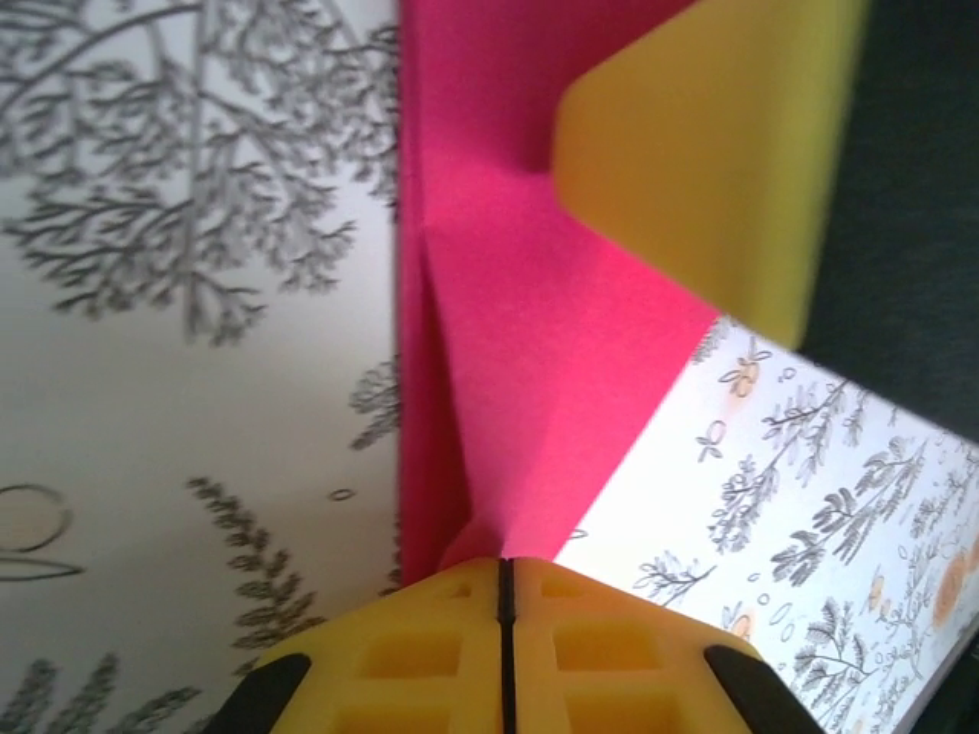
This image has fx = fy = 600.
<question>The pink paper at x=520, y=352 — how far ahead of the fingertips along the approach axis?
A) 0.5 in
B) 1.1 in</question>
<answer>A</answer>
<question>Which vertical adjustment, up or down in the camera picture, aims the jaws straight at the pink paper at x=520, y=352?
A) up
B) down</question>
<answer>A</answer>
